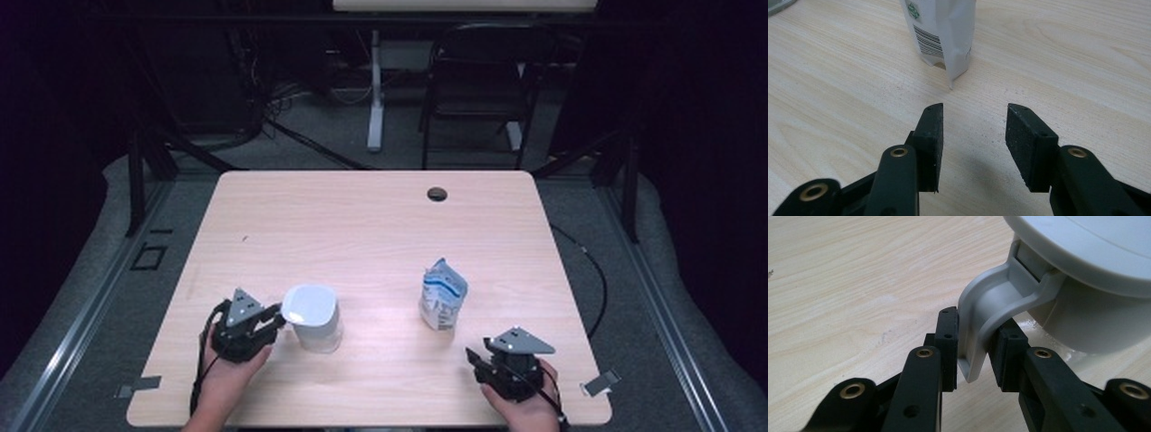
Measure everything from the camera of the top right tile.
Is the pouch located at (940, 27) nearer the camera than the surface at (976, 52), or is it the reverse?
The pouch located at (940, 27) is the nearer one.
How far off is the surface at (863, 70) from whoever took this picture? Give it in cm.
Estimated at 16.8 cm.
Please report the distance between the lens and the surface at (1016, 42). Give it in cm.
18.6 cm from the camera.
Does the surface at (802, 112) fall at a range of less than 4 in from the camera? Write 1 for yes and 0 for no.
0
